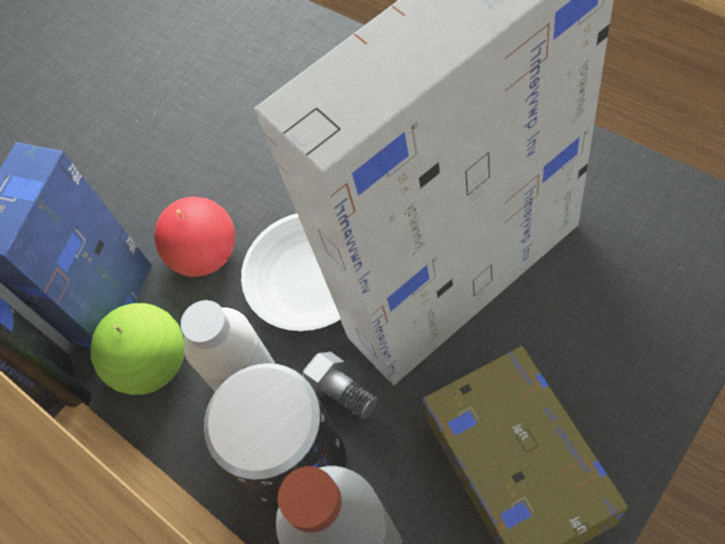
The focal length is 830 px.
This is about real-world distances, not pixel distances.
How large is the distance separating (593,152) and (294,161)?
1.216 feet

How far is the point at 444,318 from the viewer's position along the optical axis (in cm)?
60.4

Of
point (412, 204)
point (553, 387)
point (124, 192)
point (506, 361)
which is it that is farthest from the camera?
point (124, 192)

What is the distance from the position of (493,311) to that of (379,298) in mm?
164

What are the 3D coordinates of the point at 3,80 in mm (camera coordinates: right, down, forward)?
(-364, -194, 840)

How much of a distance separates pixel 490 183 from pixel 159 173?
1.193ft

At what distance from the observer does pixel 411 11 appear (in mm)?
416

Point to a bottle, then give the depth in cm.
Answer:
(220, 343), 55.8 cm

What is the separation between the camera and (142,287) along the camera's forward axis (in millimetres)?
700

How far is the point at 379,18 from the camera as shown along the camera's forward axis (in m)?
0.417

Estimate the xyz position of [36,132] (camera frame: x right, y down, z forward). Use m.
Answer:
(-0.315, -0.134, 0.800)

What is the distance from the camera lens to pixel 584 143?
562mm

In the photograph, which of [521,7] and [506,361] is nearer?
[521,7]

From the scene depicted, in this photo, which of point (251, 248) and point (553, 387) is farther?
point (251, 248)

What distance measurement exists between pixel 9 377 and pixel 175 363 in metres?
0.118

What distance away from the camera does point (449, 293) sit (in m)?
0.577

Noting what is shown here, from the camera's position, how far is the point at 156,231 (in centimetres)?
66.4

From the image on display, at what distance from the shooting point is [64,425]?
640 millimetres
